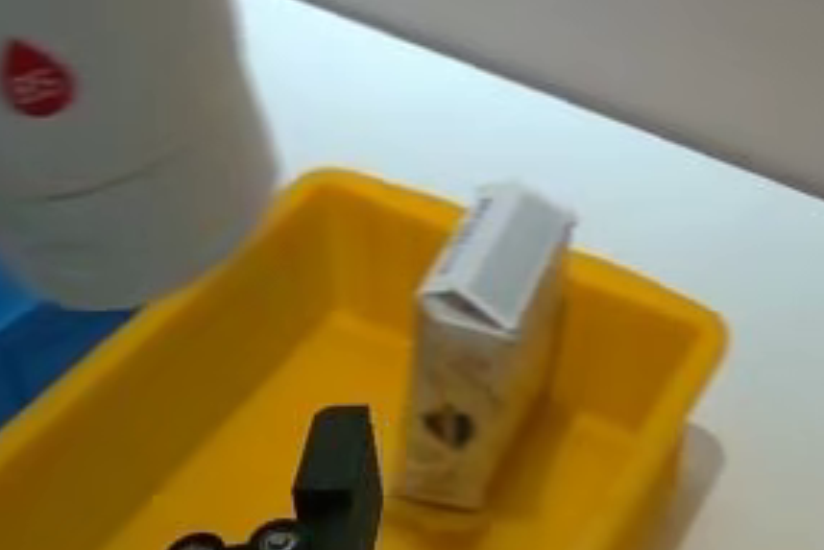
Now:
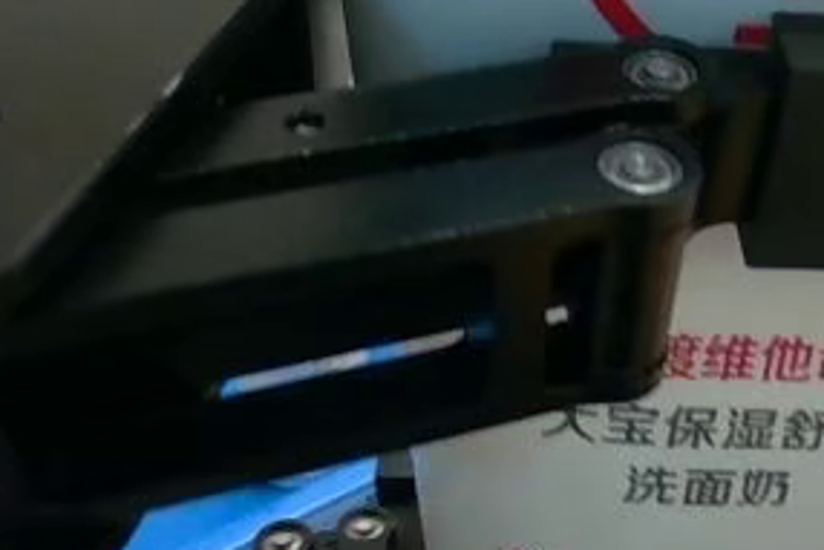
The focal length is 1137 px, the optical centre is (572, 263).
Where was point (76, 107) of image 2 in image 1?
out of view
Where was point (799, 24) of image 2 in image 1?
out of view
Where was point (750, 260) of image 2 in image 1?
out of view
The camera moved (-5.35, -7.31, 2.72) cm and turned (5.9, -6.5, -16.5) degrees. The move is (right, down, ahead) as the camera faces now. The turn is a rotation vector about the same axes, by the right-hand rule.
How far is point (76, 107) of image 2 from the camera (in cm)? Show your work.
Same point in image 1: out of view, so can't triangulate
Depth: about 6.4 cm
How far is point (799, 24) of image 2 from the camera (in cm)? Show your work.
Same point in image 1: out of view, so can't triangulate
Depth: about 8.0 cm
